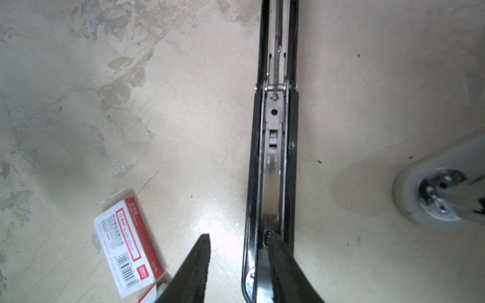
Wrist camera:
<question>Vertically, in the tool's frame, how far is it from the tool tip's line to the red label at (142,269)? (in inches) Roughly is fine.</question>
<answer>down by 2 in</answer>
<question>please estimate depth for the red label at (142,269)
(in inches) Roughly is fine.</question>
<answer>about 6 in</answer>
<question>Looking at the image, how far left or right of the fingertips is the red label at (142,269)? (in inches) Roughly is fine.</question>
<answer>left by 3 in</answer>
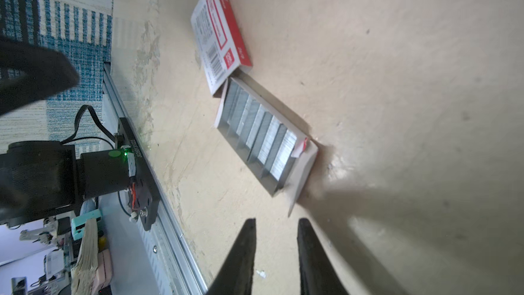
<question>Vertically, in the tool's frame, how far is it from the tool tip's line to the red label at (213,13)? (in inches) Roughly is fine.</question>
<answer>up by 3 in</answer>
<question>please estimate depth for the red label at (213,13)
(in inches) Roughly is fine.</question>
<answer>about 6 in</answer>
